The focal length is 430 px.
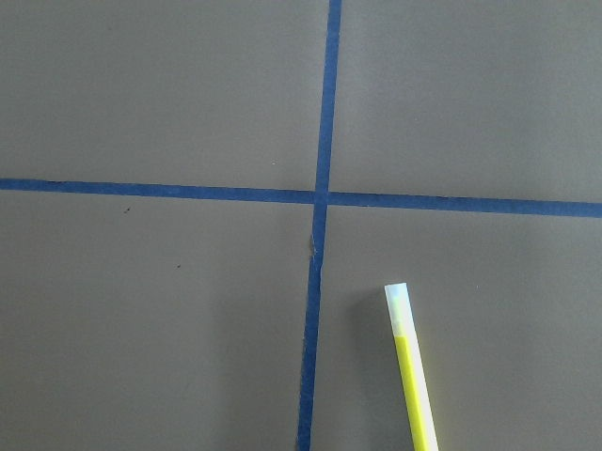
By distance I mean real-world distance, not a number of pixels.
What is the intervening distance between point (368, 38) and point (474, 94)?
0.09 metres

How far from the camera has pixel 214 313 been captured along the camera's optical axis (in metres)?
0.34

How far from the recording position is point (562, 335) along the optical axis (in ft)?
0.97

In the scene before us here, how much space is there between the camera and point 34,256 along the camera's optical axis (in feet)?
1.20

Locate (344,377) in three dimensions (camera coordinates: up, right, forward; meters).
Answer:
(-0.111, 0.031, 0.316)

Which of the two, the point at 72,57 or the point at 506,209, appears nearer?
the point at 506,209

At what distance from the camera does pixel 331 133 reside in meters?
0.34

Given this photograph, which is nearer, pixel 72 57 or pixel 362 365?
pixel 362 365

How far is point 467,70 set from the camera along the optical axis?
32.4 centimetres

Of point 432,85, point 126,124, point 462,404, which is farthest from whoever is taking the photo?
point 126,124

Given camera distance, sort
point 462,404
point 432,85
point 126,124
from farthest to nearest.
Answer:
point 126,124 > point 432,85 > point 462,404

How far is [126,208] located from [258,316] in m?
0.14

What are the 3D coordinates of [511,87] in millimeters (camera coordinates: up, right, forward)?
(100, 153, 318)

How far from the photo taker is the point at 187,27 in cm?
36.4

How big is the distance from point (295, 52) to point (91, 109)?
18.0 centimetres

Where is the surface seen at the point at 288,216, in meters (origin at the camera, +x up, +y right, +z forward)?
(0.006, -0.011, 0.334)

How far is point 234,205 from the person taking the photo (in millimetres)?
342

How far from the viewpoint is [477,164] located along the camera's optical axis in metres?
0.32

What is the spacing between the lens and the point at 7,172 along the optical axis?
0.38m

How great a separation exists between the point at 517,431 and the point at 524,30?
28.6 centimetres

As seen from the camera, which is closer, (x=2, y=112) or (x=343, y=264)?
(x=343, y=264)

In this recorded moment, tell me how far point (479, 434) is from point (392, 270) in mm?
126

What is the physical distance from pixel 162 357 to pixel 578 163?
1.112ft
